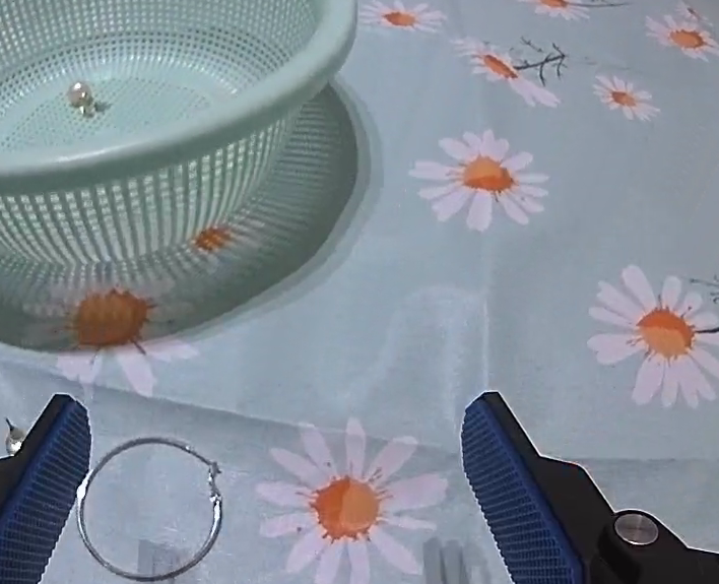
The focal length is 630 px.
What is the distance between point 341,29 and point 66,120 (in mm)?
150

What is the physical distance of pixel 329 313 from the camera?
21.3 cm

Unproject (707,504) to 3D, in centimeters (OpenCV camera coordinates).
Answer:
(11.6, 7.1, 17.5)

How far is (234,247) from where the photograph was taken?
229mm

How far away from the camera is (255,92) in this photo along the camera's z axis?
0.552 feet

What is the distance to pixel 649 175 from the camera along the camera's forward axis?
27.3 centimetres

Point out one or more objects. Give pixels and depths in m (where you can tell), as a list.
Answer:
- daisy cloth (675,197): 0.263 m
- thin hoop earring (147,507)
- green colander basket (94,12): 0.286 m

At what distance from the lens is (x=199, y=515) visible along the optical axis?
16.8 centimetres

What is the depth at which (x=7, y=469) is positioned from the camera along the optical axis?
8.1cm

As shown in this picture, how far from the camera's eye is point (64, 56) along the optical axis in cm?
28.9

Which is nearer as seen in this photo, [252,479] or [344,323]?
[252,479]

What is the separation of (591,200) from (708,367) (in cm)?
9.0

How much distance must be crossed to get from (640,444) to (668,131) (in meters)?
0.19

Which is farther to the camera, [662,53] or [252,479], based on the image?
[662,53]

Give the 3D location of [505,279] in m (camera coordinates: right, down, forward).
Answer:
(0.054, -0.004, 0.226)

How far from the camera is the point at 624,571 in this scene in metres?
0.07

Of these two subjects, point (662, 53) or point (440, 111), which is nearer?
point (440, 111)

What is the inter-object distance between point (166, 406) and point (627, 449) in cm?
14.8
